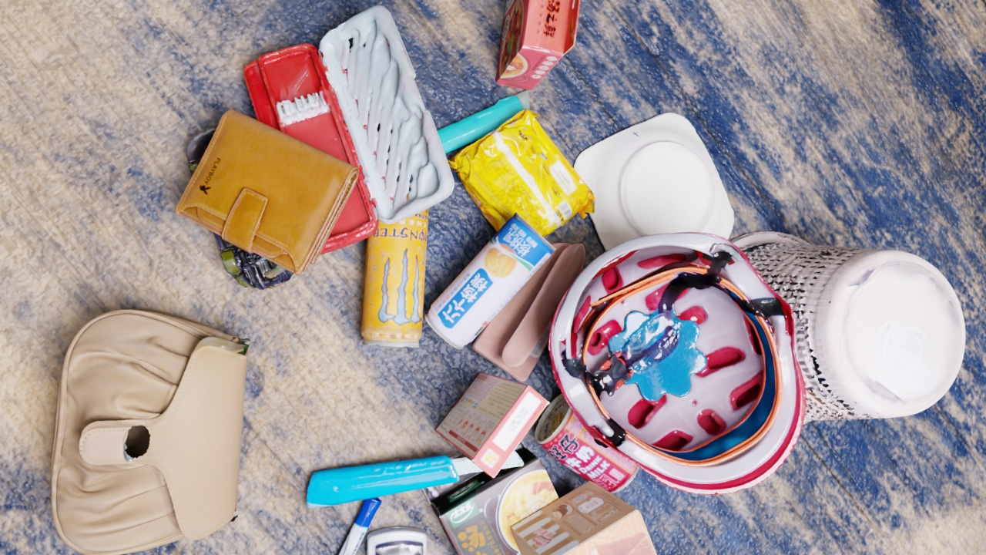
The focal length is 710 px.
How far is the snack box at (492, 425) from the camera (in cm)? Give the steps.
Edges: (527, 385), (468, 458)
True size parallel to the image plane: about 8.6 cm
Apparent size = sqrt((527 - 468)^2 + (458 - 385)^2) = 94 px
Depth = focal length * true size / apparent size = 710 * 8.6 / 94 = 65.0 cm
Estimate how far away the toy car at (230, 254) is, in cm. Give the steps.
Edges: (190, 140), (270, 288)
True size parallel to the image plane: about 15.6 cm
Apparent size = sqrt((270 - 190)^2 + (288 - 140)^2) = 168 px
Depth = focal length * true size / apparent size = 710 * 15.6 / 168 = 65.9 cm
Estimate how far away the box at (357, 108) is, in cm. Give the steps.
Edges: (290, 46), (372, 234)
True size parallel to the image plane: about 18.8 cm
Apparent size = sqrt((372 - 290)^2 + (234 - 46)^2) = 205 px
Depth = focal length * true size / apparent size = 710 * 18.8 / 205 = 65.1 cm
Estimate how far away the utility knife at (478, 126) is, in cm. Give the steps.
Edges: (441, 143), (529, 100)
True size parallel to the image plane: about 10.1 cm
Apparent size = sqrt((529 - 441)^2 + (143 - 100)^2) = 98 px
Depth = focal length * true size / apparent size = 710 * 10.1 / 98 = 73.2 cm
